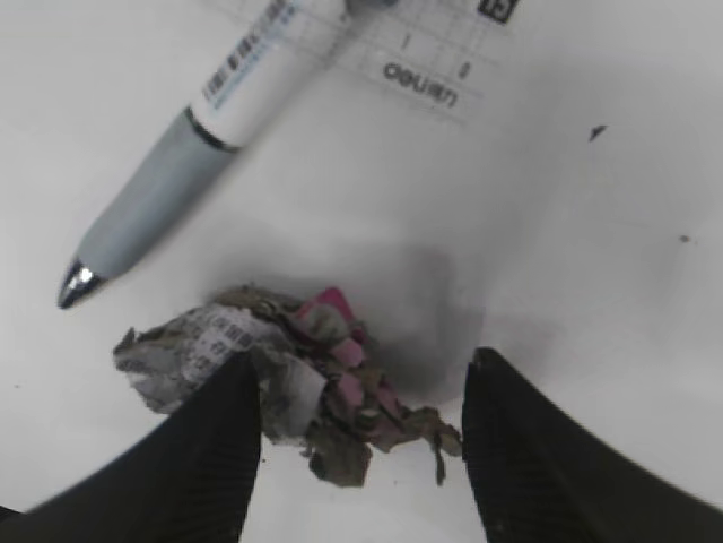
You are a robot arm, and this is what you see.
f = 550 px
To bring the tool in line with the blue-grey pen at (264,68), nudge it left.
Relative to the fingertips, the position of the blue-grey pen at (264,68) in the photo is higher.
